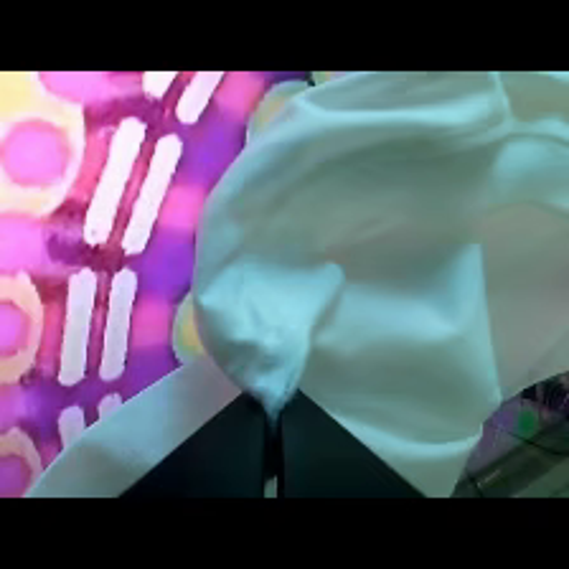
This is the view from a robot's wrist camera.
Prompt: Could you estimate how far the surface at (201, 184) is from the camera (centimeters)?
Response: Approximately 20.8 cm.

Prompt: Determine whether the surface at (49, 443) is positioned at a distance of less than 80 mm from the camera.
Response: no

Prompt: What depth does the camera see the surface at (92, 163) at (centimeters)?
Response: The surface at (92, 163) sits about 18.6 cm away.

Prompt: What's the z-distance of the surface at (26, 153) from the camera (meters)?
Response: The camera is 0.175 m from the surface at (26, 153).

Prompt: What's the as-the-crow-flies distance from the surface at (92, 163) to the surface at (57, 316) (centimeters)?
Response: Looks like 5.0 cm.

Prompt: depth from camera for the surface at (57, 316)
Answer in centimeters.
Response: Maybe 19.6 cm.

